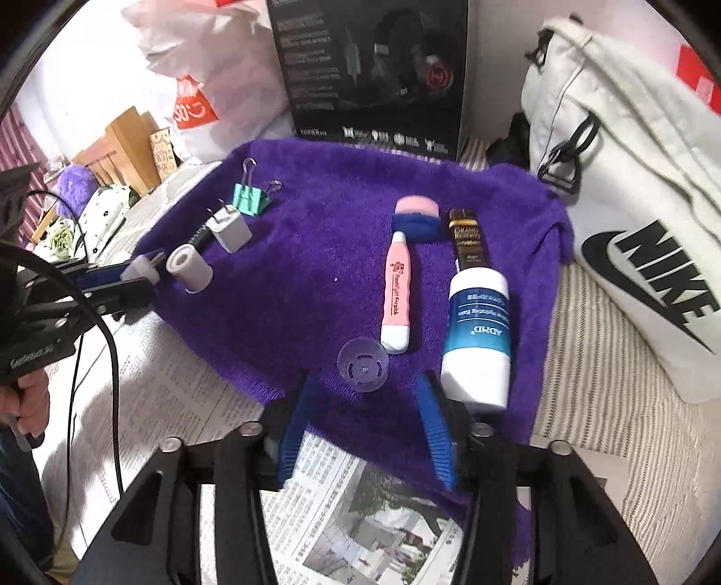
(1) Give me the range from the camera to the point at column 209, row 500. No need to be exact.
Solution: about 5 inches
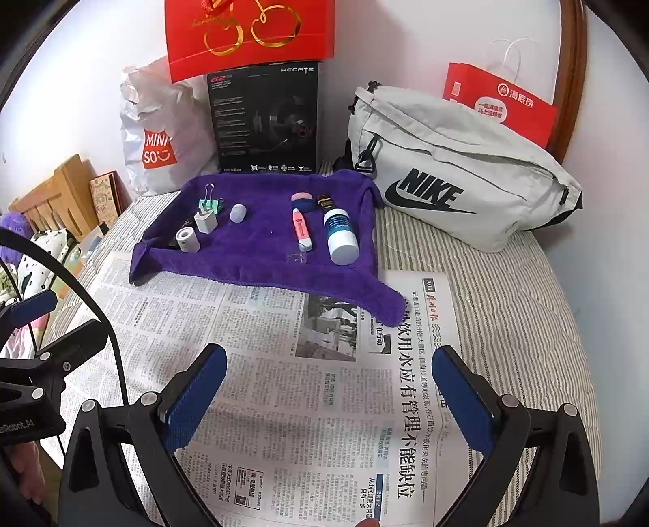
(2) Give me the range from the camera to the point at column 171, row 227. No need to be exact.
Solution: about 14 inches
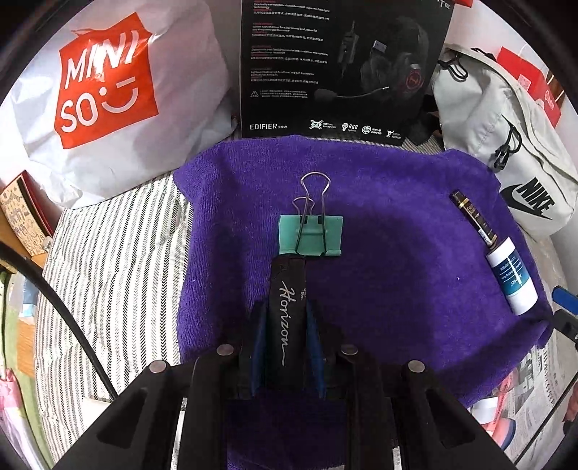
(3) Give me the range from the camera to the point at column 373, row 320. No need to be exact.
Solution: about 5 inches
